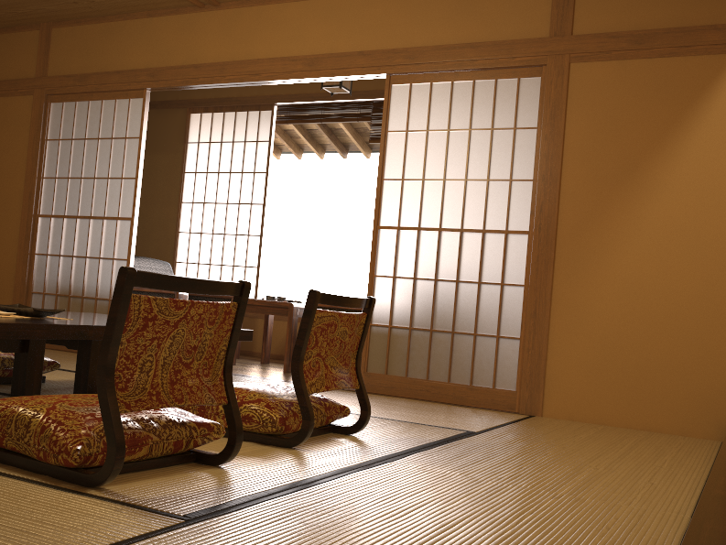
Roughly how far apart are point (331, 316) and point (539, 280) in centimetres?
192

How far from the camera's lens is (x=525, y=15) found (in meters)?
4.62

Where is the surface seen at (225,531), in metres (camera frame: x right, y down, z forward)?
(-0.29, 0.55, 1.70)

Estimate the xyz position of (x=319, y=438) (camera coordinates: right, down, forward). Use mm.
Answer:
(-161, 618, 3019)

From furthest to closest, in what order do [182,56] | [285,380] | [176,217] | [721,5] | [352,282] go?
[352,282]
[176,217]
[182,56]
[285,380]
[721,5]

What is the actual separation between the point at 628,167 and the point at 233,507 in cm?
314

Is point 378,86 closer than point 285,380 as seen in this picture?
No

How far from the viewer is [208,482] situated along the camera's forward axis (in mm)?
2139

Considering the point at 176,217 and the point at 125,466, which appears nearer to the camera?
the point at 125,466

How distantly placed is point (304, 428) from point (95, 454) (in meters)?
0.85

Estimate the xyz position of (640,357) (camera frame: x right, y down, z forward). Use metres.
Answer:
(1.43, 0.44, 4.19)

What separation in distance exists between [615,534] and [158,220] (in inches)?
256

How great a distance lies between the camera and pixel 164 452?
225 centimetres

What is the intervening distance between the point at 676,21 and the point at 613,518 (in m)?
3.04

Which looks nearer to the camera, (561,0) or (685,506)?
(685,506)

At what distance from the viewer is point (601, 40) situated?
14.4ft

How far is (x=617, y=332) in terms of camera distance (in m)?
4.26

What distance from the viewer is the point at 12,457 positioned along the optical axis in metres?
2.12

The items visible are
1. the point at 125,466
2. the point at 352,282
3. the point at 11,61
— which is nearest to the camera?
the point at 125,466

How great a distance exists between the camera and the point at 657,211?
421 cm

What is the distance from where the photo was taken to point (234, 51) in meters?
5.49

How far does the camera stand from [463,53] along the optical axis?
187 inches

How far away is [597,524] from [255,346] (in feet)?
17.7
